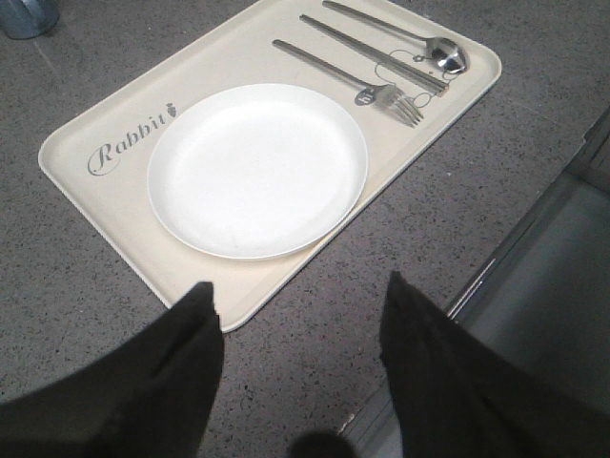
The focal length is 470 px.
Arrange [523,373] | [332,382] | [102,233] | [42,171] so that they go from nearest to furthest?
[523,373] → [332,382] → [102,233] → [42,171]

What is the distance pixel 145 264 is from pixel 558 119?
371 millimetres

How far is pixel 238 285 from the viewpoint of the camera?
0.35 m

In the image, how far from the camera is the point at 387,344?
120mm

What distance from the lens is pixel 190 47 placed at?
1.606 feet

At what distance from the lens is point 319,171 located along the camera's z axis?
397 mm

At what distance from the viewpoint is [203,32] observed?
52.3 centimetres

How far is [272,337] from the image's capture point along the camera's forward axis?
0.33m

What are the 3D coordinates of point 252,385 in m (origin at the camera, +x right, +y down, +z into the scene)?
(-0.035, 0.118, 0.310)

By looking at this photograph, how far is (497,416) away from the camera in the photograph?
6.9 cm

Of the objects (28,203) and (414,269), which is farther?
(28,203)

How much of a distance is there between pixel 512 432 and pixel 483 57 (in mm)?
454

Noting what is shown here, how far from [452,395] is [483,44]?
46.7 cm

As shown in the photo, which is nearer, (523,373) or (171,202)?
(523,373)

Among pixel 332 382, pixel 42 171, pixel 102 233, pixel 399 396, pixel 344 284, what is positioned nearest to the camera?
pixel 399 396

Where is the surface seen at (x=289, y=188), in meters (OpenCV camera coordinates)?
(-0.014, -0.016, 0.390)

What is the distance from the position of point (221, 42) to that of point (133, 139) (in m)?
0.15

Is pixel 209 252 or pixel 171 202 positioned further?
pixel 171 202

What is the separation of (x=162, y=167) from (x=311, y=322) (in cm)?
18.5

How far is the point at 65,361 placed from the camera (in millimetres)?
329

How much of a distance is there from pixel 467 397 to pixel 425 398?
0.062ft

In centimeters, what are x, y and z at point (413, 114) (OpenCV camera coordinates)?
(9.8, -8.5, 42.8)

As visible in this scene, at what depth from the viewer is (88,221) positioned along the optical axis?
393 millimetres
